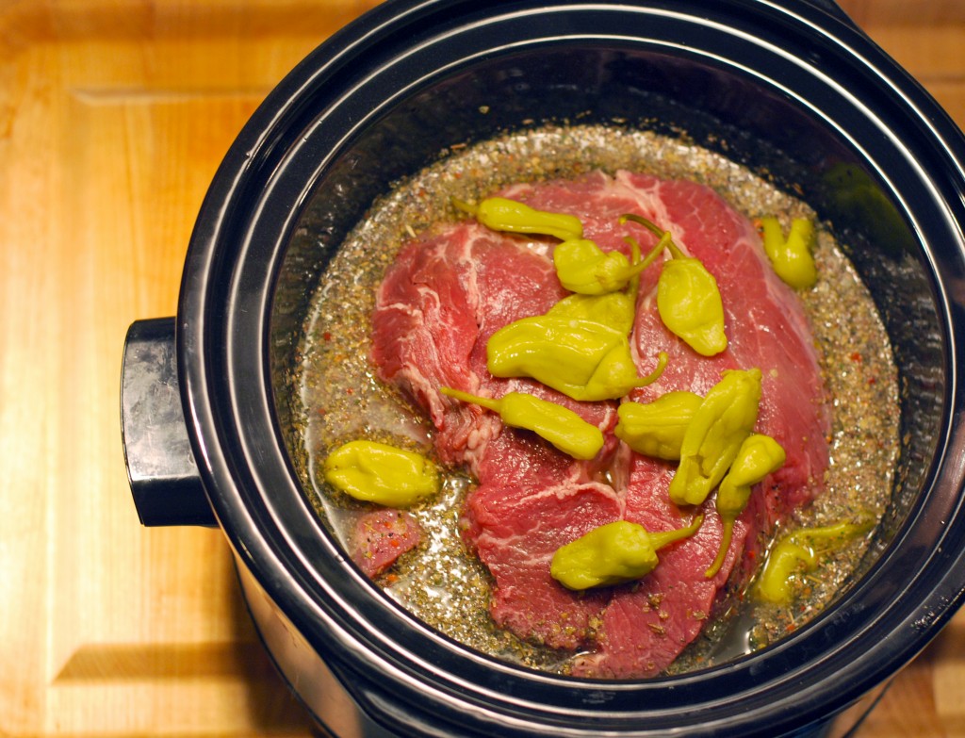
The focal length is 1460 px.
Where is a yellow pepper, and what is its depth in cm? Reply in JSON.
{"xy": [567, 356], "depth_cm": 54.3}
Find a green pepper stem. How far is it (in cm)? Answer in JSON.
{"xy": [722, 548], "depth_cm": 53.6}
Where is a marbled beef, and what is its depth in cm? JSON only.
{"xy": [619, 478], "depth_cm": 56.4}
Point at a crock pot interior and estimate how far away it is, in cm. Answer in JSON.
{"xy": [667, 112], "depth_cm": 61.6}
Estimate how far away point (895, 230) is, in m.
0.568
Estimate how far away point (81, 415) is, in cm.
65.2
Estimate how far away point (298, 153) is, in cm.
54.6
